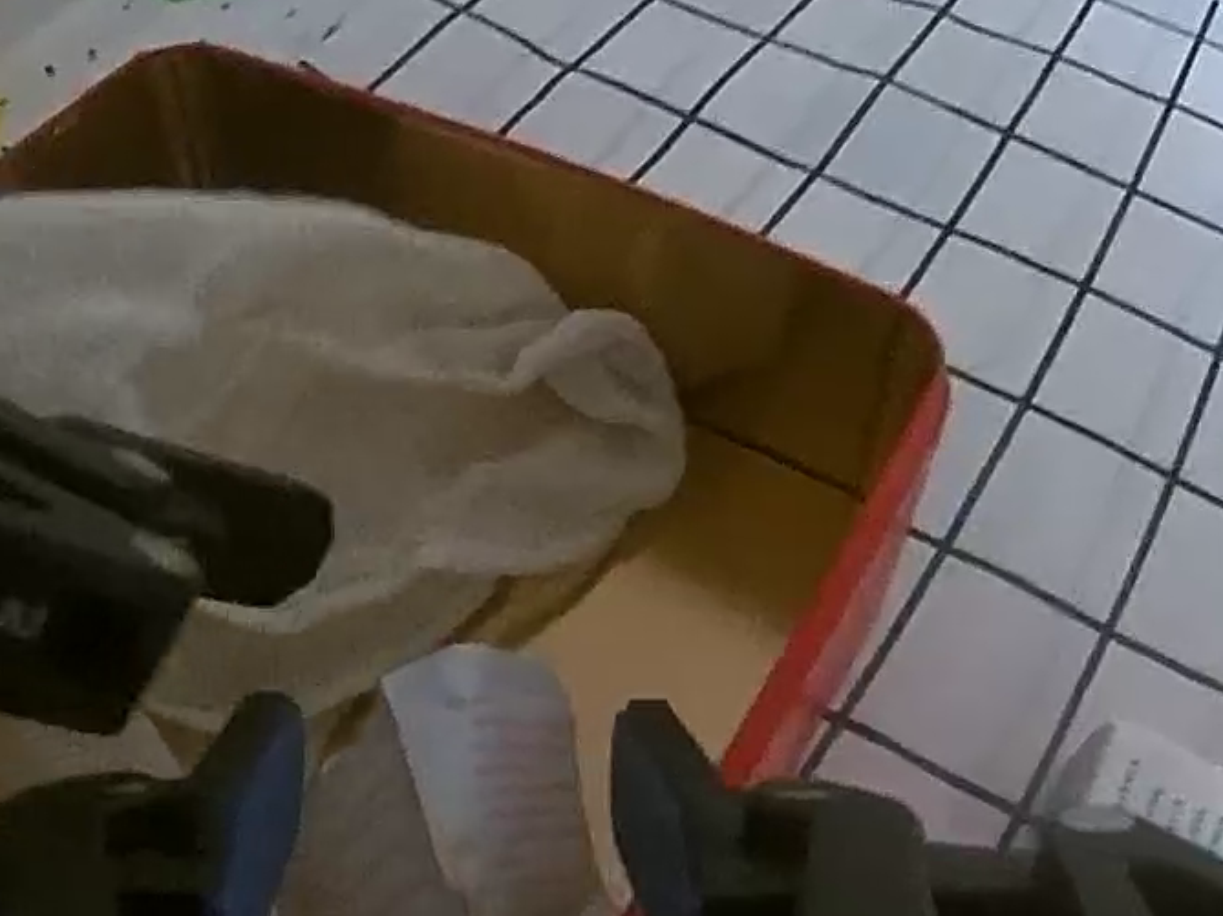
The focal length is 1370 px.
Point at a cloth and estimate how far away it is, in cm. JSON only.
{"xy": [487, 430], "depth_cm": 25.3}
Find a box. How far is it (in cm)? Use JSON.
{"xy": [741, 596], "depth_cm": 25.9}
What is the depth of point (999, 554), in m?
0.263
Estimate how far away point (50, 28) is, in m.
0.403
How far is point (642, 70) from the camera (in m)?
0.375
